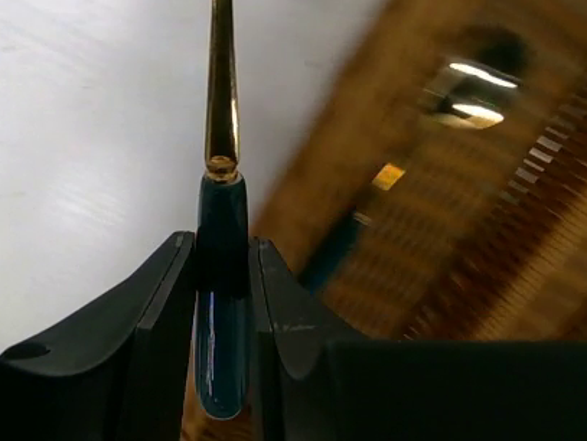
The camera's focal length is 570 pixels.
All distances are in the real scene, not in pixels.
Euclidean point (x=444, y=79)–point (x=12, y=299): 22.3 centimetres.
Euclidean point (x=382, y=103)–point (x=279, y=159): 7.6 centimetres.
Euclidean point (x=336, y=172)–point (x=443, y=299): 10.9 centimetres.
measured depth of point (x=279, y=159): 25.9 centimetres.
distance from camera to point (x=444, y=79): 23.8 centimetres.
